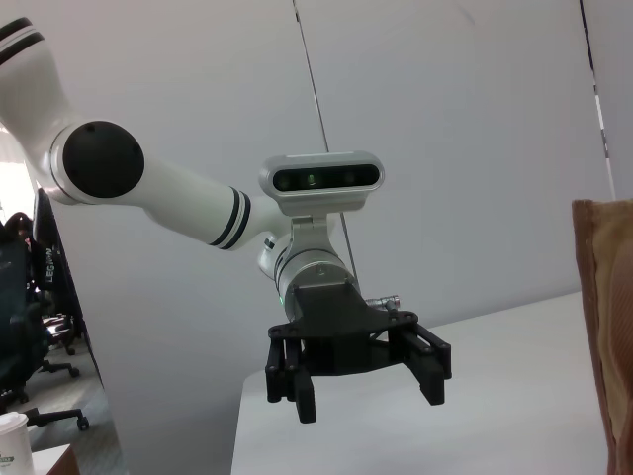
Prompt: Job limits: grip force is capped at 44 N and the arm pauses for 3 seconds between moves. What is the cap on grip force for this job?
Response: 44 N

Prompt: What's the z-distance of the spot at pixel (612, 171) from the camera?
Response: Around 90.4 cm.

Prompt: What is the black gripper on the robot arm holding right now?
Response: Nothing, it's empty.

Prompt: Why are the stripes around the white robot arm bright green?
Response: The stripes around the arm are actually black, not green.

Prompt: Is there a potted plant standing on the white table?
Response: No, there isn't.

